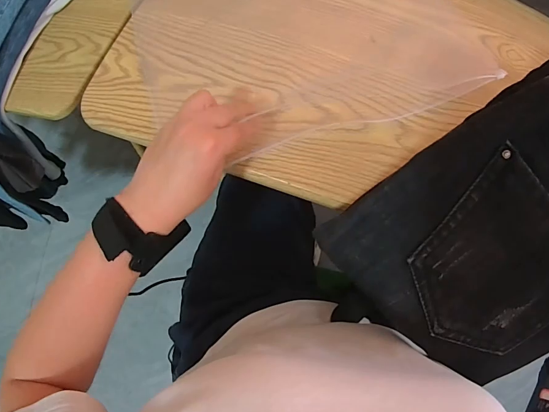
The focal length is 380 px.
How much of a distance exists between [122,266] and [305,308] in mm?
236

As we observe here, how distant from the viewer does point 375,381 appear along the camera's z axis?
22.4cm

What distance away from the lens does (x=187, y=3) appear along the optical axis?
43.2cm

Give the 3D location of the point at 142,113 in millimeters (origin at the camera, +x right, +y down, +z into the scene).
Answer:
(-148, -101, 393)

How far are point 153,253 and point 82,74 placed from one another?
28.2 cm

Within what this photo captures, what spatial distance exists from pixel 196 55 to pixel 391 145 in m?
0.243

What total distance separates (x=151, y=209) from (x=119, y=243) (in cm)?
3.7

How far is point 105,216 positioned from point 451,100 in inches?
14.42

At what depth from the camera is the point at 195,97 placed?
0.310 meters

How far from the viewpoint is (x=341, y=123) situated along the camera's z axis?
0.378 meters

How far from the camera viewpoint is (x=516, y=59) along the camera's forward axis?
391mm

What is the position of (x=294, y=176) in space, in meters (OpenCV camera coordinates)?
(0.020, -0.029, 0.368)

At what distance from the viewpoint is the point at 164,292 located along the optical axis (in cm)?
107.2

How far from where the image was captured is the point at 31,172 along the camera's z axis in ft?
1.733

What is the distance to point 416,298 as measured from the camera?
291 millimetres

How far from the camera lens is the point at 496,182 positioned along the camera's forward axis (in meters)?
0.243

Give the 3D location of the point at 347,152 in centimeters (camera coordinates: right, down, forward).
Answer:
(7.2, -5.4, 37.2)
